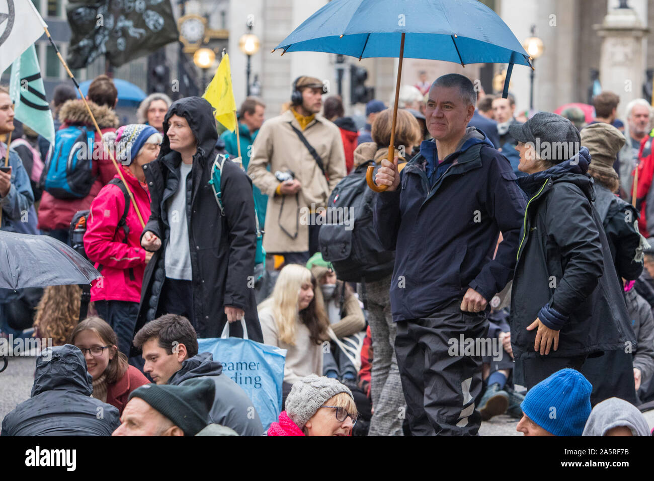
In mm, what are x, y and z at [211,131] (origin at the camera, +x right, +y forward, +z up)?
(-699, 12453, 657)

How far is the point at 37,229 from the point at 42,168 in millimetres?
1634

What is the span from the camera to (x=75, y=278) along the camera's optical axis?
10.6 m

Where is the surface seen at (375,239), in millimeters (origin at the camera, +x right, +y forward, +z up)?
(306, 13039, 8)

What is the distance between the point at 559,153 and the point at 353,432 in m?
3.91

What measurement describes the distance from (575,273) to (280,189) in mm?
9232

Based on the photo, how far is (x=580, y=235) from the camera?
9641mm

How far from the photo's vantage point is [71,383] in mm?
9805

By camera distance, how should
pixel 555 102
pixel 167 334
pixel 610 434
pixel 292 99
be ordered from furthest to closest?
1. pixel 555 102
2. pixel 292 99
3. pixel 167 334
4. pixel 610 434

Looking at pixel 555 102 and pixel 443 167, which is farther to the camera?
pixel 555 102

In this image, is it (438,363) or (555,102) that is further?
(555,102)

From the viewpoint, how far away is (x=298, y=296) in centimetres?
1534

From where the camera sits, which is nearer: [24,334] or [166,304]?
[166,304]

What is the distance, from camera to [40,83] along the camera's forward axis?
14500mm

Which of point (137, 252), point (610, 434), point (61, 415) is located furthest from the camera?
point (137, 252)

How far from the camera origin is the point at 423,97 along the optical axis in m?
26.2

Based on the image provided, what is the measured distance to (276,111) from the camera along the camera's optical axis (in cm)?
6166

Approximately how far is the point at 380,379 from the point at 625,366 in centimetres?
287

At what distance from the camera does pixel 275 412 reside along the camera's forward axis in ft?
41.2

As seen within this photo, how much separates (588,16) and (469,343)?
68.0m

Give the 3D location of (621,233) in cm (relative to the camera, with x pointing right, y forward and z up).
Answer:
(164, 1148, 4)

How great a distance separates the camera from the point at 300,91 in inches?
730

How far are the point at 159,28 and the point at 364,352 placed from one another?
33.0 ft
